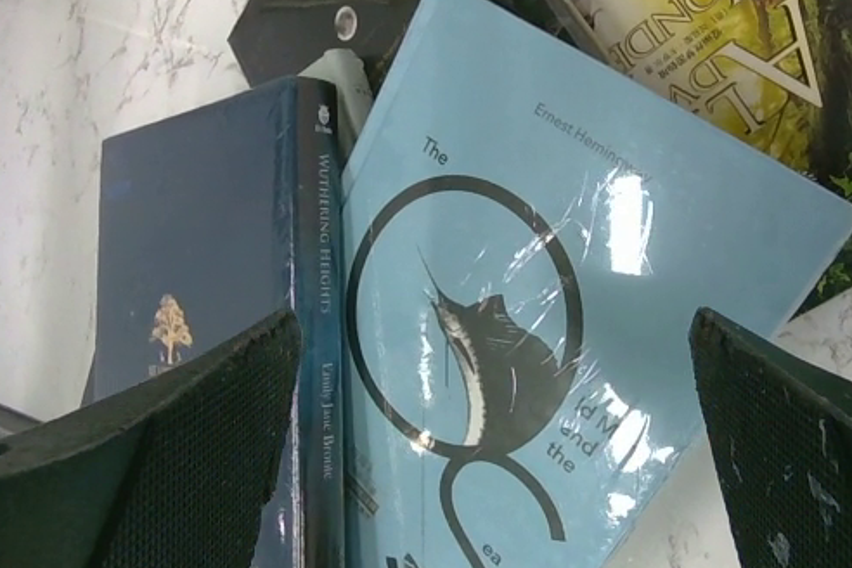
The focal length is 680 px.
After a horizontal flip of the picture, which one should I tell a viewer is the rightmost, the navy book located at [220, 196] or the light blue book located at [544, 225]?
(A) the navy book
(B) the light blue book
(A) the navy book
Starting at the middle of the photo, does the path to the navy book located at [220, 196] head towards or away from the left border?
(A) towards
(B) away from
(A) towards
